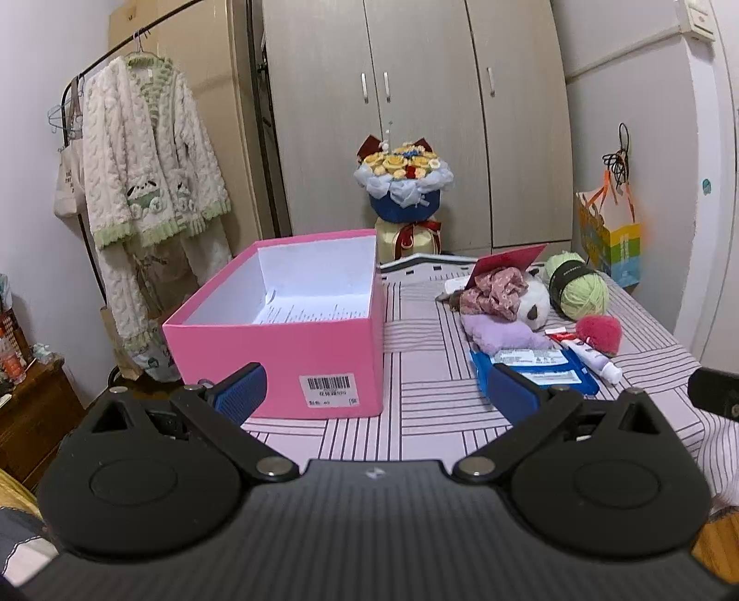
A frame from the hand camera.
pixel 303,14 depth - 0.888 m
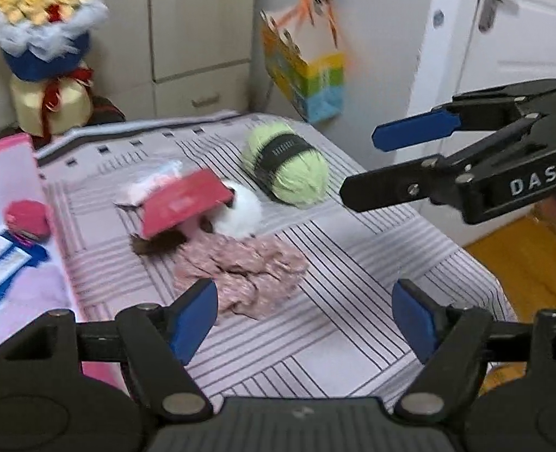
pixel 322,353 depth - 0.350 m
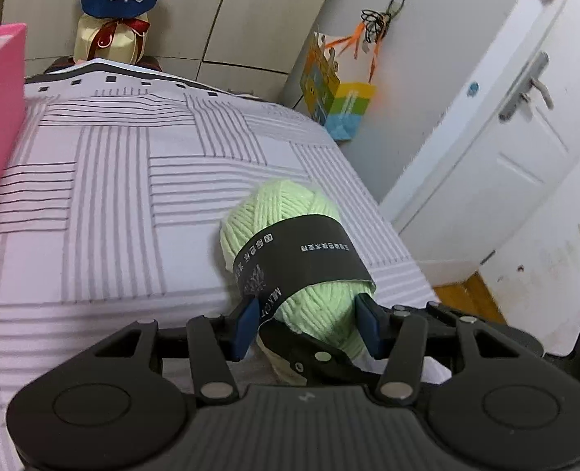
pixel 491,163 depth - 0.702 m
